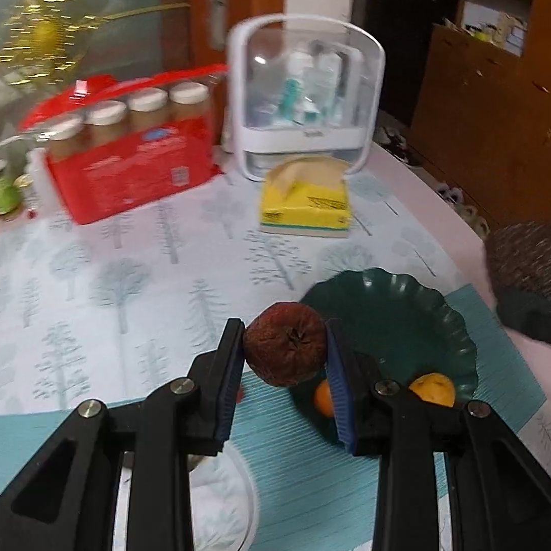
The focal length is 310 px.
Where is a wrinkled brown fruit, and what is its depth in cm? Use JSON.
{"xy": [285, 350], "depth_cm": 9.9}
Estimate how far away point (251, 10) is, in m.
0.47
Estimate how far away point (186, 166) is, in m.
0.50
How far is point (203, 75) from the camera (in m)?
0.42
